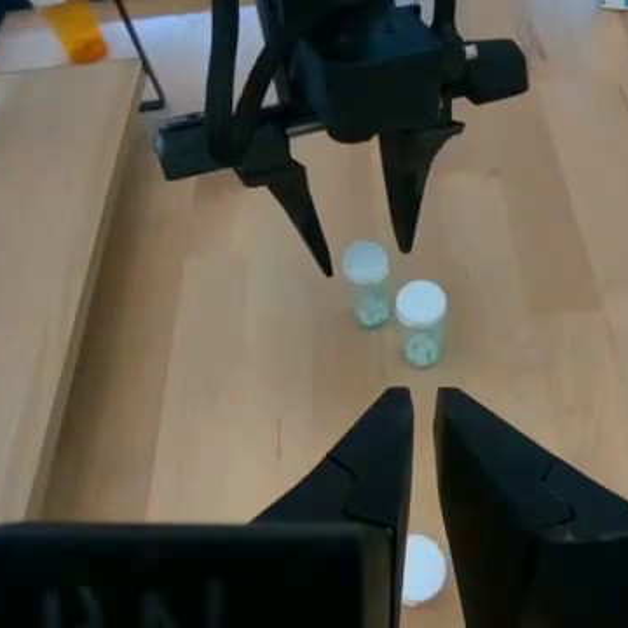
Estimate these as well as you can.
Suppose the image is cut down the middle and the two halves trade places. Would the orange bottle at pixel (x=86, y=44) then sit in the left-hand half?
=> No.
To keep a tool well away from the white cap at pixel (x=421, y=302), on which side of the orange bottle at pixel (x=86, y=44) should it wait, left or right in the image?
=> Left.
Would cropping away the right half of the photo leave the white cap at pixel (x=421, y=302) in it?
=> No.
